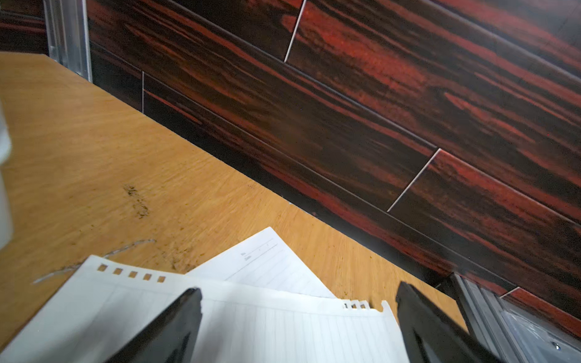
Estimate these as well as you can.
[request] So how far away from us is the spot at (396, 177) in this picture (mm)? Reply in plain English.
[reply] Measured from the camera, the spot at (396, 177) is 300 millimeters away.
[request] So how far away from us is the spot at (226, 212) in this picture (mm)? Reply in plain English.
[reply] Measured from the camera, the spot at (226, 212) is 233 millimeters away.
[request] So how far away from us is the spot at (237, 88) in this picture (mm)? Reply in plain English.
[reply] Measured from the camera, the spot at (237, 88) is 319 millimeters away.
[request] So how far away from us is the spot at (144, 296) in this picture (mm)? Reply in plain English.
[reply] Measured from the camera, the spot at (144, 296) is 140 millimeters away.
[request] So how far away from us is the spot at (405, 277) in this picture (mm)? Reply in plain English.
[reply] Measured from the camera, the spot at (405, 277) is 284 millimeters away.
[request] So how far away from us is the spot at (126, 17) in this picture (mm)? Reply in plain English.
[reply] Measured from the camera, the spot at (126, 17) is 331 millimeters away.
